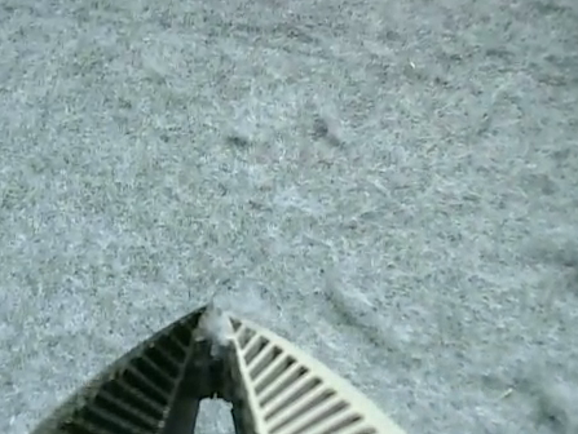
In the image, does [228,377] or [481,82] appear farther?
[481,82]

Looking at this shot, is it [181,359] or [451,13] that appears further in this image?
[451,13]

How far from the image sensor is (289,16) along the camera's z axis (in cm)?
20.8

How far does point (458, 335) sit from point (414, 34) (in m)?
0.098

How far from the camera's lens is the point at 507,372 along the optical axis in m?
0.152

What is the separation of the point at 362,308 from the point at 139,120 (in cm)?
10.4

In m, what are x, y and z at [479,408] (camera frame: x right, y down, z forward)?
(0.048, 0.049, 0.151)

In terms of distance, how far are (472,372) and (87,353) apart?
113 millimetres

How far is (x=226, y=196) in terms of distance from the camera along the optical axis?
0.614ft

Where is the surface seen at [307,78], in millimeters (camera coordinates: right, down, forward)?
(6, -46, 198)

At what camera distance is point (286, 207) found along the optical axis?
0.596 feet

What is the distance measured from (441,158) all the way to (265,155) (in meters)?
0.054

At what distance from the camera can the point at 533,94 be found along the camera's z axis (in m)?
0.179

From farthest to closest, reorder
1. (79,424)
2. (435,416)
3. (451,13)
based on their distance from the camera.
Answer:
(451,13) → (435,416) → (79,424)

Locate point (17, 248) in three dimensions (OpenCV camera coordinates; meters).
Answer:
(-0.094, 0.011, 0.196)

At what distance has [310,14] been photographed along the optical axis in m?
0.207

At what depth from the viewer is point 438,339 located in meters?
0.158

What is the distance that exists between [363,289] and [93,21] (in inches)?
5.95

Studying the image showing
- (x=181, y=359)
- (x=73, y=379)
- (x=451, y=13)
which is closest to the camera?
(x=181, y=359)

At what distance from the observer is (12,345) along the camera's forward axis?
0.183 meters

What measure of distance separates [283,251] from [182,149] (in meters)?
0.053

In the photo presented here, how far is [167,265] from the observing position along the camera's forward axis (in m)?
0.183

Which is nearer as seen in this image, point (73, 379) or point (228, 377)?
point (228, 377)
